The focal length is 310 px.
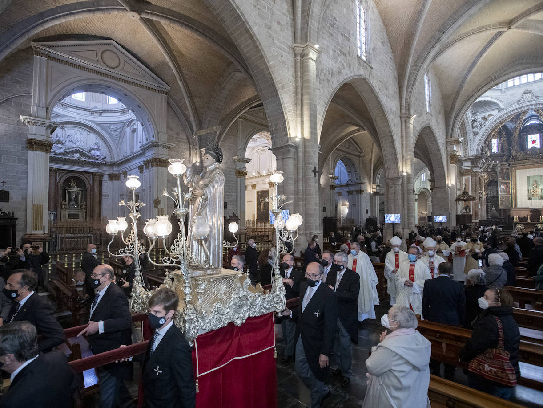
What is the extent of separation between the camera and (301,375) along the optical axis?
10.8 ft

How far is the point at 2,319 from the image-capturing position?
138 inches

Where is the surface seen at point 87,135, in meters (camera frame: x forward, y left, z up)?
(23.64, 14.23, 5.31)

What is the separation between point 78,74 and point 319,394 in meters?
16.3

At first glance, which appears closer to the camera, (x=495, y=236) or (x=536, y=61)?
(x=495, y=236)

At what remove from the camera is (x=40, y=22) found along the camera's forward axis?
37.7 ft

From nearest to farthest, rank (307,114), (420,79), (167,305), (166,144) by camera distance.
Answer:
1. (167,305)
2. (307,114)
3. (166,144)
4. (420,79)

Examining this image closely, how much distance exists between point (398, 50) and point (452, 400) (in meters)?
19.4

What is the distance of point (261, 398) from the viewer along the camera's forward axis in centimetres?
327

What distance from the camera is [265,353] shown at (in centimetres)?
345

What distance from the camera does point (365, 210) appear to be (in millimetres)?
31171

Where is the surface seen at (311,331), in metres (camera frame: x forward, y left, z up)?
(3.23, -0.42, -1.33)

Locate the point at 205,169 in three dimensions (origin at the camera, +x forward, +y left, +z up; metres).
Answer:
(3.69, 0.79, 0.42)

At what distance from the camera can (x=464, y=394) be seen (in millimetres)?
2611

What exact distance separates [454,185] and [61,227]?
28695mm

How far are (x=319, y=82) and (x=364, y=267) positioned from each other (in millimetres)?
8536

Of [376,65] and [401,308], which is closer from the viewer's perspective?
[401,308]

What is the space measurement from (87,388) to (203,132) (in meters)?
15.1

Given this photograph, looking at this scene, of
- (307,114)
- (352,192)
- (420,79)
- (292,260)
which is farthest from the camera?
(352,192)

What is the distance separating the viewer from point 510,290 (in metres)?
6.03

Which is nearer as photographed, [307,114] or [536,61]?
[307,114]

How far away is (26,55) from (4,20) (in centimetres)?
211

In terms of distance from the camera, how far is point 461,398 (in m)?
2.54
